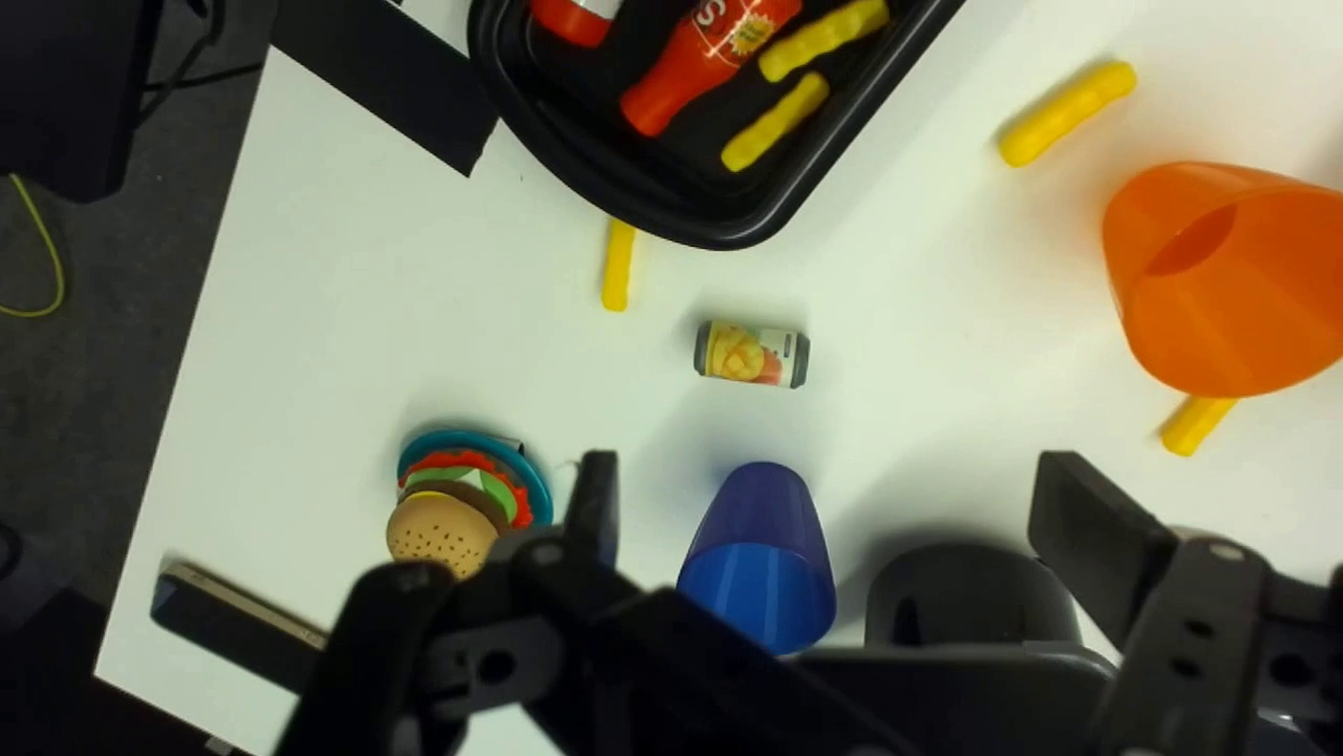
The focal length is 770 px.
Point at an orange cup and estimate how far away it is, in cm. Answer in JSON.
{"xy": [1223, 232], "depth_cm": 31.5}
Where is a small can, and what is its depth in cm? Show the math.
Pixel: (752, 355)
Opposite edges: (696, 346), (807, 362)
Span in pixels = sqrt((807 - 696)^2 + (362 - 346)^2) = 112 px
Actual span ≈ 5.3 cm
Distance = focal length * actual span / span in pixels = 770 * 5.3 / 112 = 36.4 cm
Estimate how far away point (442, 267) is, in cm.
39.5
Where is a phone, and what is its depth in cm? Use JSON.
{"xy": [203, 610], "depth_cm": 55.7}
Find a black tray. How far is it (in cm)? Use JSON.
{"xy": [659, 182], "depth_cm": 33.4}
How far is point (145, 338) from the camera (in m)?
1.475
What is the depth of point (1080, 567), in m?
0.141
